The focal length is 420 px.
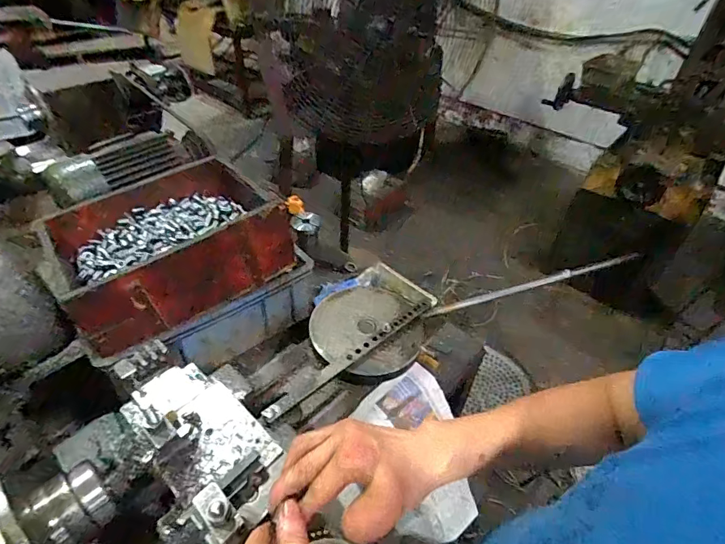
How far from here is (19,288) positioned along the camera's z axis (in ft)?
1.947

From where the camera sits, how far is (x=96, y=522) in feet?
1.324

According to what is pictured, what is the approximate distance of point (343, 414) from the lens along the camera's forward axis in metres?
0.612

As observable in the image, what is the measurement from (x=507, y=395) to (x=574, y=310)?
567 mm

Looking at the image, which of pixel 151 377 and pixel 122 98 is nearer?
pixel 151 377

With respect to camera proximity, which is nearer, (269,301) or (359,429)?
(359,429)

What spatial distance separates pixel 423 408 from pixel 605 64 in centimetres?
197.8

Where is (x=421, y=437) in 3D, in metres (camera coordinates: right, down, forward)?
(0.049, 0.136, 0.346)

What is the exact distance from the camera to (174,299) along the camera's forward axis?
0.672 meters

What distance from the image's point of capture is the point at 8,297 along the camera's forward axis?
0.581m

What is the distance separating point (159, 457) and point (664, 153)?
1.931m

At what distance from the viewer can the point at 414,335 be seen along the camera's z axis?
707 mm

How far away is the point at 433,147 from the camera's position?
2.558 metres

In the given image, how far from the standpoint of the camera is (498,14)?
8.027 feet

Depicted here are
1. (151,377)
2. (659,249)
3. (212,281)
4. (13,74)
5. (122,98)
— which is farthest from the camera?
(13,74)

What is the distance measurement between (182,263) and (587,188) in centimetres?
186.6

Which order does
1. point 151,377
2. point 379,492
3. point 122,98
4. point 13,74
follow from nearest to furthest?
point 379,492
point 151,377
point 122,98
point 13,74

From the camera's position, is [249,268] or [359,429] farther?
[249,268]

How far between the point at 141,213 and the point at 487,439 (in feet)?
2.371

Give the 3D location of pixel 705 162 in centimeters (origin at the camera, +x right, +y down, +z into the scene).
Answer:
(132.8, -42.4, 163.3)

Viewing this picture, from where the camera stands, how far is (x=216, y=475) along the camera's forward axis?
0.473m

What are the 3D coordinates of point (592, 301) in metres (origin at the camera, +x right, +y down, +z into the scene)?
(1.051, 0.133, 1.931)

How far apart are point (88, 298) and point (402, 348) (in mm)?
471
